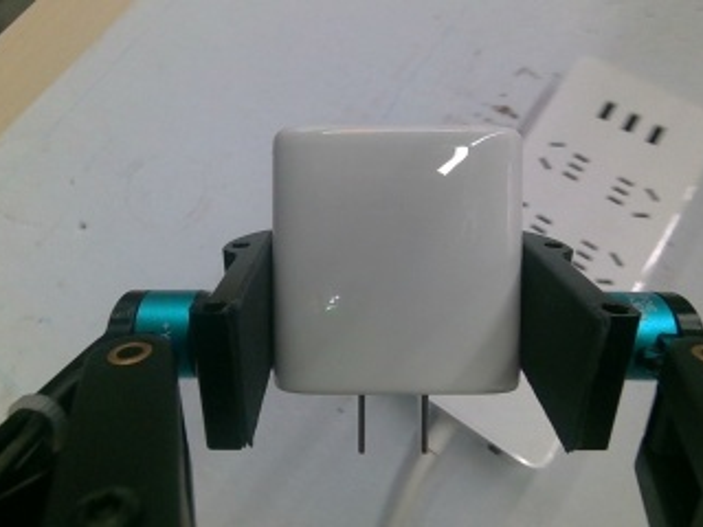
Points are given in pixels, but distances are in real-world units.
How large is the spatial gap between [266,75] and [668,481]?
307 mm

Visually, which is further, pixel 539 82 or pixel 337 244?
pixel 539 82

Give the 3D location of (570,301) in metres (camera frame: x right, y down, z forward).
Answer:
(0.037, 0.006, 0.080)

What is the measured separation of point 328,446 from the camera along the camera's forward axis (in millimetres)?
241

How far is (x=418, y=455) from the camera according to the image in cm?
23.5

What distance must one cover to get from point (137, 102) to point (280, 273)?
274 mm

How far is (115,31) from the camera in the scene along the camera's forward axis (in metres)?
0.332

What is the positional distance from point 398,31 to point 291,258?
0.901 feet

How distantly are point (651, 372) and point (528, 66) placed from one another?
0.899 feet

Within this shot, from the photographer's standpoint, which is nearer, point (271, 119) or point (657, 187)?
point (657, 187)

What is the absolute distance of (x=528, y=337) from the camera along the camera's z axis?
0.094 m

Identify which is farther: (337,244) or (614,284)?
(614,284)

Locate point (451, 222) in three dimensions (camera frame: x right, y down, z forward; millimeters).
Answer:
(19, -8, 93)

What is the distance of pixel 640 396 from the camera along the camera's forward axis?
0.786 ft

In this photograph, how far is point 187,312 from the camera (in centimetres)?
8.4

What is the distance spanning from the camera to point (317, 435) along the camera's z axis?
0.796 feet

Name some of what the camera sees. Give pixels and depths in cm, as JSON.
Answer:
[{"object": "glossy white square plug-in charger", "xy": [394, 258], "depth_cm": 9.3}]

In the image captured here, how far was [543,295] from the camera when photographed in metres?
0.088
